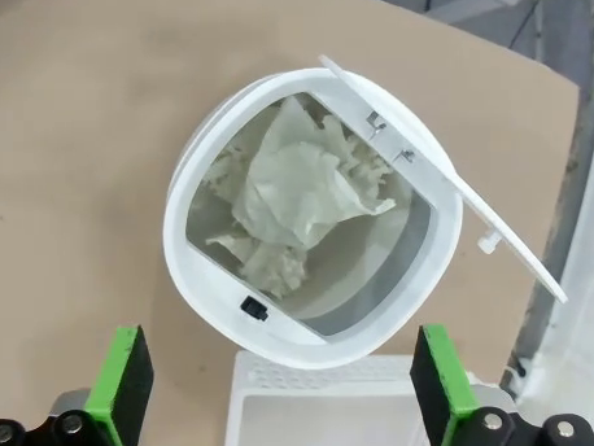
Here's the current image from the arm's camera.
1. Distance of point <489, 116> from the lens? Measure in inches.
Depth: 14.3 inches.
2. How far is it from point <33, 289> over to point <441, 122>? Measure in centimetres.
~33.9 centimetres
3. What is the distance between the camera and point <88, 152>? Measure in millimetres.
Close to 300 millimetres.
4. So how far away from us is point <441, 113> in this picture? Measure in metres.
About 0.353 metres from the camera.
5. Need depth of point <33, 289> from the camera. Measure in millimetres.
It's about 311 millimetres away.
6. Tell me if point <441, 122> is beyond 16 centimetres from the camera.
yes
